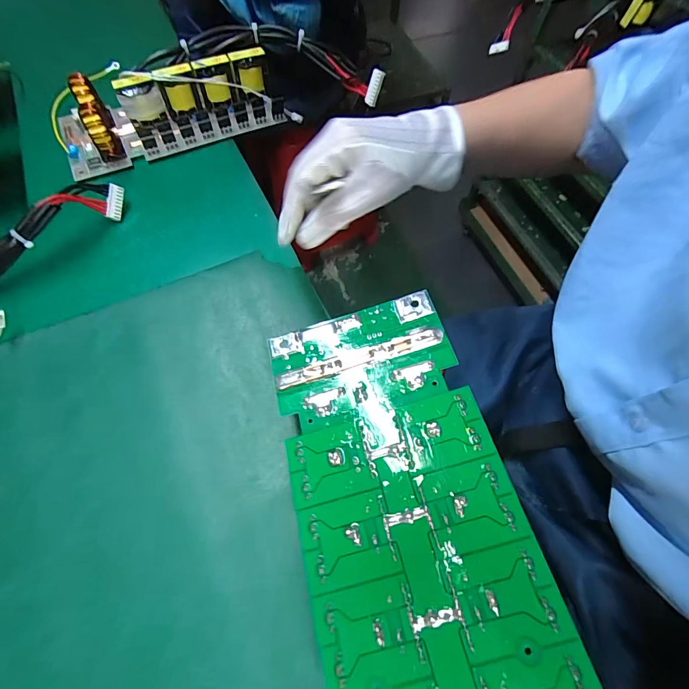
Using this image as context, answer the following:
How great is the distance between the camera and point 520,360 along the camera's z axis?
0.434m

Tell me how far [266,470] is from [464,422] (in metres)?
0.155

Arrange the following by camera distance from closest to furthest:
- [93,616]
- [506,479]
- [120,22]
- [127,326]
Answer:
[506,479] < [93,616] < [127,326] < [120,22]

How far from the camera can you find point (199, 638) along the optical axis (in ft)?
0.814

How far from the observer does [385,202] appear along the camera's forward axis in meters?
0.297

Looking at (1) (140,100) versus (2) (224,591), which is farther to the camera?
(1) (140,100)

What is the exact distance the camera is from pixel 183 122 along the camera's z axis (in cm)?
44.8

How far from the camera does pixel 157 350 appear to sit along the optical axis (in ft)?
1.108

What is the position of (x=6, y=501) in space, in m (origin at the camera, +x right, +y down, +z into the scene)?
(-0.247, 0.115, 0.277)

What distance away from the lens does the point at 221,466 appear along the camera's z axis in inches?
11.61

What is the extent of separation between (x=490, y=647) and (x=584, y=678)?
4.1 centimetres

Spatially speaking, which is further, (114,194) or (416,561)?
(114,194)

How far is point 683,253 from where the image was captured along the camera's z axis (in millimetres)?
244

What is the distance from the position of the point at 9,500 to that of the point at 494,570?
333mm

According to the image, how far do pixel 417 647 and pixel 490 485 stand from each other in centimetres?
9.2

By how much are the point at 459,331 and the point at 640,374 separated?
230mm

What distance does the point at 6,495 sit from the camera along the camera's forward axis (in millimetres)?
278

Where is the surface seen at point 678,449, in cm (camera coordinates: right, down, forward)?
(20.1, 6.3, 22.8)

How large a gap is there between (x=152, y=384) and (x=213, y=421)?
0.064m

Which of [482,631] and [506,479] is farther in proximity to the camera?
[506,479]

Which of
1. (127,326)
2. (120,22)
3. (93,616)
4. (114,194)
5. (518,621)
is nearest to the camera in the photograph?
(518,621)

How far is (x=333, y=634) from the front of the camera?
20.5cm

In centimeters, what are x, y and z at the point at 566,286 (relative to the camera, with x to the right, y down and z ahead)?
(19.2, -5.0, 32.8)
